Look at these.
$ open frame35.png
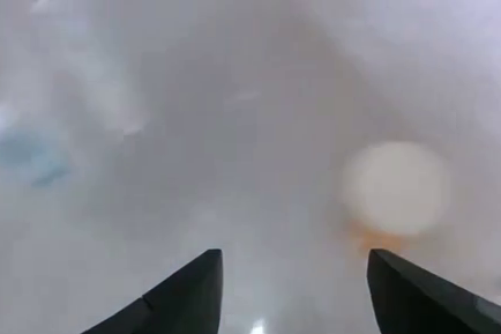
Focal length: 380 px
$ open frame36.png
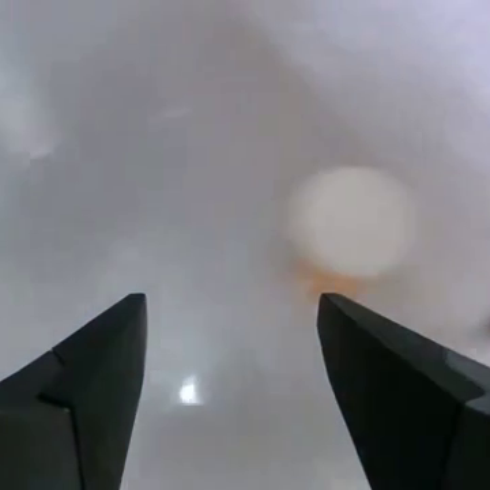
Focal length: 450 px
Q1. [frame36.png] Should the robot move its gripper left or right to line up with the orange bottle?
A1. Right

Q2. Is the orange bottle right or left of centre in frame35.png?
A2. Right

